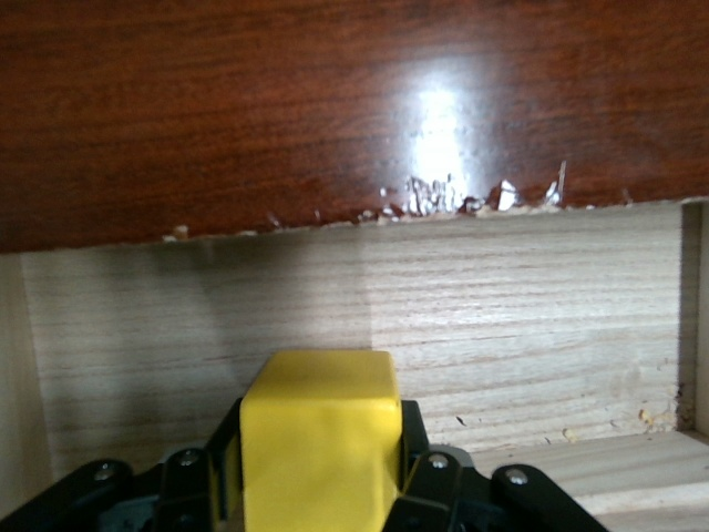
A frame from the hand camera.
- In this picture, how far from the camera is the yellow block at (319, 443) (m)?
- The camera is 0.132 m from the yellow block at (319, 443).
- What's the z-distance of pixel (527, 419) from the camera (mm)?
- Roughly 200 mm.
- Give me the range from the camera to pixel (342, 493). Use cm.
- I'd estimate 13.4 cm.
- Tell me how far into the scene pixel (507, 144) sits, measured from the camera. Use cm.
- It's 10.1 cm away.
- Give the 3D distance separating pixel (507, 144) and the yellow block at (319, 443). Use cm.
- Straight line: 10.1 cm.
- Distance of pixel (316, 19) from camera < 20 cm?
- yes
